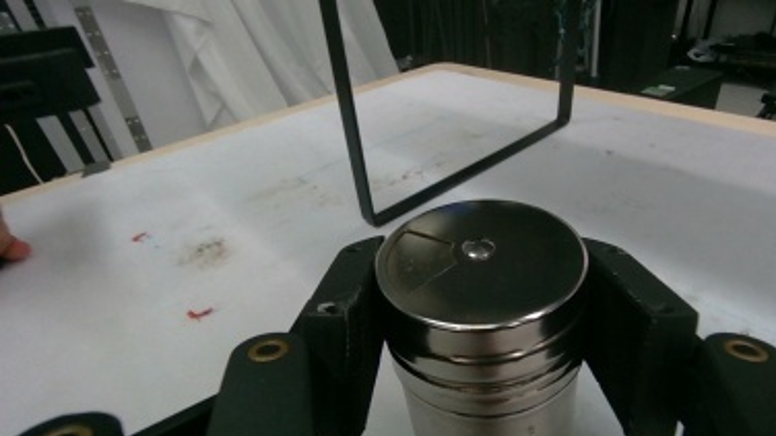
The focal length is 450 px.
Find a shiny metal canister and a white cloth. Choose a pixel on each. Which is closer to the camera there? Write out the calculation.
Shiny metal canister: pixel (496, 418), depth ≈ 7.3 cm
White cloth: pixel (250, 42), depth ≈ 150.9 cm
Depths: 7.3 < 150.9
Closer to the camera: shiny metal canister
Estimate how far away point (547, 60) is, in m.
2.003
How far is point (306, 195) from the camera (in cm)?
29.2
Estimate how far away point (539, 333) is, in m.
0.068
